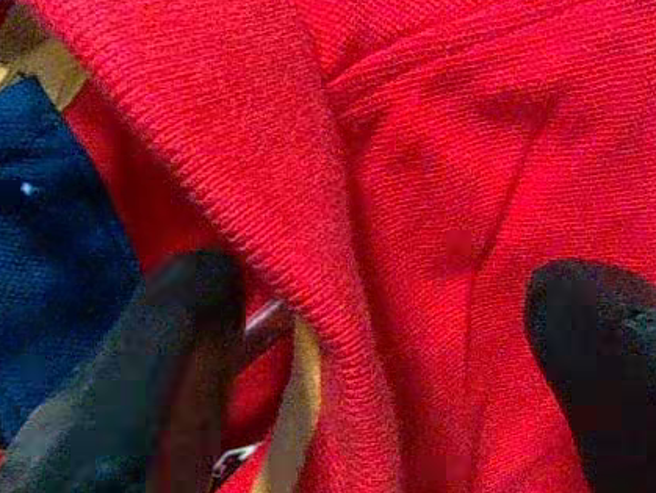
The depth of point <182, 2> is 81 mm.
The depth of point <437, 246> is 122 mm.
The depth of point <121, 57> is 75 mm.
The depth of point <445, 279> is 125 mm.
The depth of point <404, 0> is 104 mm.
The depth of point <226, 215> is 78 mm.
